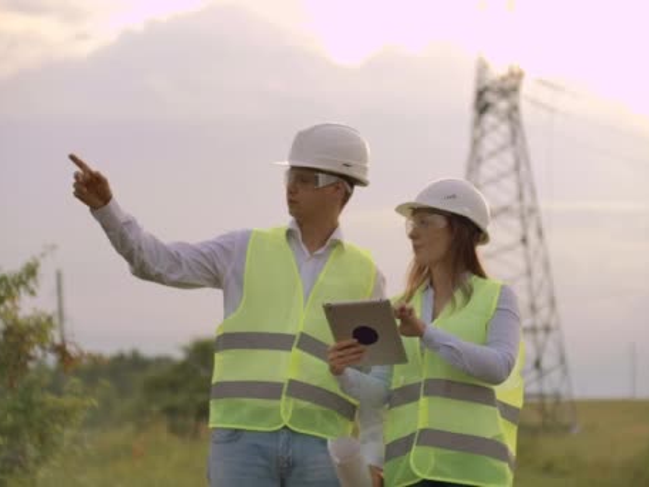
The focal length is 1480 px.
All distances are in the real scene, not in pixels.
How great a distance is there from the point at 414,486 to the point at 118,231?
5.43 feet

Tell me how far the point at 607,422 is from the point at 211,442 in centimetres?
2243

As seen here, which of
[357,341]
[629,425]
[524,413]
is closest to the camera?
[357,341]

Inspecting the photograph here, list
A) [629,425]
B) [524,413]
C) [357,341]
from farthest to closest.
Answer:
[524,413]
[629,425]
[357,341]

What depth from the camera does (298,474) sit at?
20.7 ft

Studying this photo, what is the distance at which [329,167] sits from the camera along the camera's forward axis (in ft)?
21.9

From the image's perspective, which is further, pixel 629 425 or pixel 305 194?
pixel 629 425

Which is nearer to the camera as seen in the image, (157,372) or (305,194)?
(305,194)

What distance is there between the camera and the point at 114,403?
144ft

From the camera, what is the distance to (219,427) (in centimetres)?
641

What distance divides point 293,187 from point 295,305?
55 cm

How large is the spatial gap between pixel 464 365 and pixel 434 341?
0.15 m

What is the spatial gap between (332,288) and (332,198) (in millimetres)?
433

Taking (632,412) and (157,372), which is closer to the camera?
(632,412)

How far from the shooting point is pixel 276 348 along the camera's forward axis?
21.2 feet

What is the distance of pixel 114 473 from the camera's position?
68.7 feet

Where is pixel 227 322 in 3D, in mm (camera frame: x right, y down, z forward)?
(-432, 350, 6551)

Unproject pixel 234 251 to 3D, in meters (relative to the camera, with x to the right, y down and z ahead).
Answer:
(-0.41, 0.04, 6.76)

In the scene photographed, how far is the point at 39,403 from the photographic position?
48.3 ft

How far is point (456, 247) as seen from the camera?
6.42m

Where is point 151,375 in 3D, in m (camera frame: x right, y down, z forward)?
(-4.86, 3.70, 41.61)

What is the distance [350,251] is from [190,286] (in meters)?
0.77

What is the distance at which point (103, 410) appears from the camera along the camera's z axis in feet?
135
